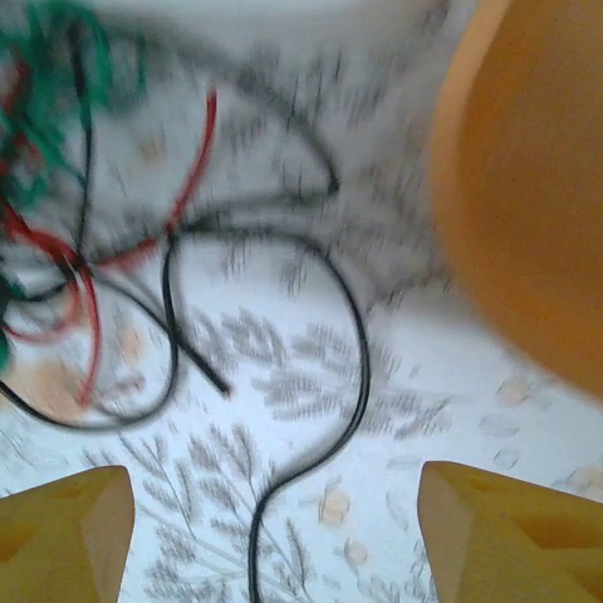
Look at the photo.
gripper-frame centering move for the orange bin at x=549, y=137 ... Right: 0.084 metres; up: 0.054 metres.
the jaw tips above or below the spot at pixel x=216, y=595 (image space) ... Above.
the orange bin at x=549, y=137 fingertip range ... 0.130 metres.
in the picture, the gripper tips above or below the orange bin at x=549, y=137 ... Below.
